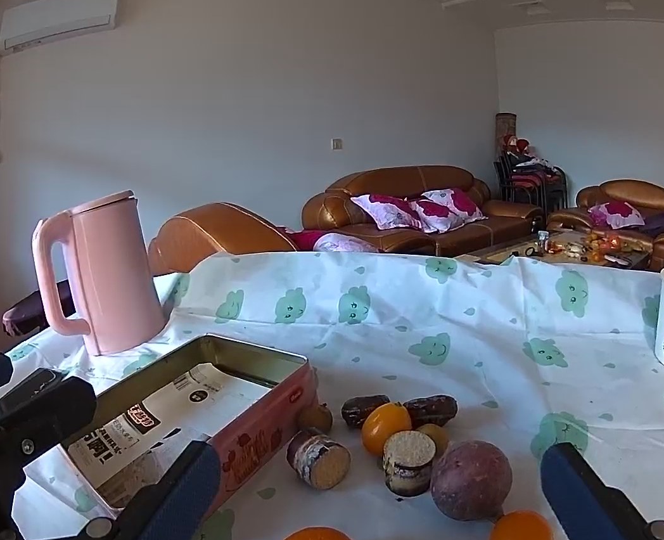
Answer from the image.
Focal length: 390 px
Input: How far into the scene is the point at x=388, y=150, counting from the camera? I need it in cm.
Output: Approximately 344.2 cm.
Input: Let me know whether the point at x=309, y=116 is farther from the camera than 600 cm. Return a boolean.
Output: False
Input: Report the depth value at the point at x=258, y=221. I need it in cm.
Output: Approximately 157.0 cm.
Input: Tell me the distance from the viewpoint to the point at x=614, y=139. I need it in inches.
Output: About 128.4 in from the camera.
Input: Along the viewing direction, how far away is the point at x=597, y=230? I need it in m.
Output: 2.795 m from the camera.
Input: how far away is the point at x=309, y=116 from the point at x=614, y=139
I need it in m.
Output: Around 3.205 m, point to point.
